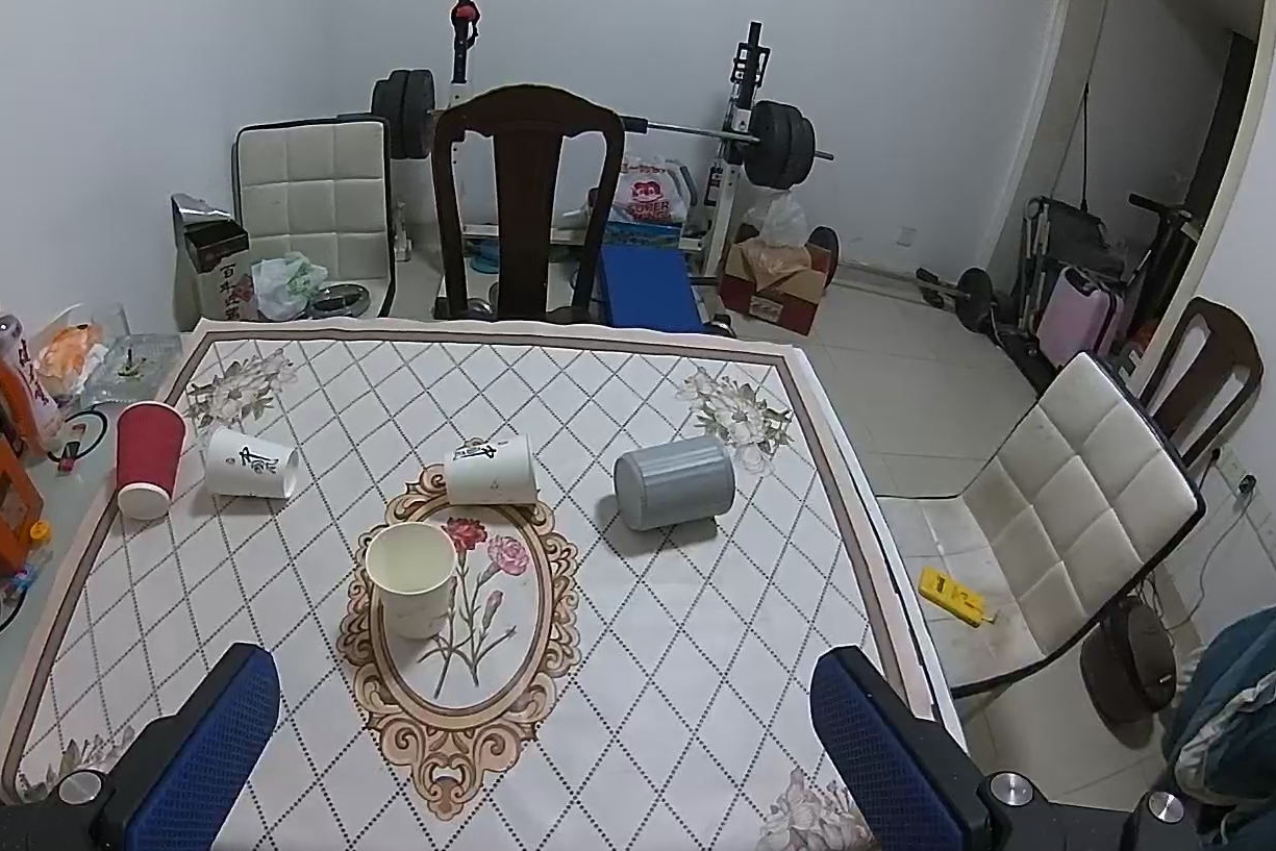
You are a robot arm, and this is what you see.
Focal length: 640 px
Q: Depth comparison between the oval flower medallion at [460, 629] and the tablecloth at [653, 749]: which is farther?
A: I'd go with the oval flower medallion.
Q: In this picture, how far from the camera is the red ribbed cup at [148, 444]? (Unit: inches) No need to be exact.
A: Roughly 24 in from the viewpoint.
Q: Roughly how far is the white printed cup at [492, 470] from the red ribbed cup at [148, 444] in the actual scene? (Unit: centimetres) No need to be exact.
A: I'd say 38 cm.
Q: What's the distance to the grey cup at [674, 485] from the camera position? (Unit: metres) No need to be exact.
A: 0.60 m or so.
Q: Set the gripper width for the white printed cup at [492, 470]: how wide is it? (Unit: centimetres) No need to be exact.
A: About 9 cm, judging by the image.
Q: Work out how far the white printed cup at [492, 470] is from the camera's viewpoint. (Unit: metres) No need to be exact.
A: Its depth is about 0.62 m.
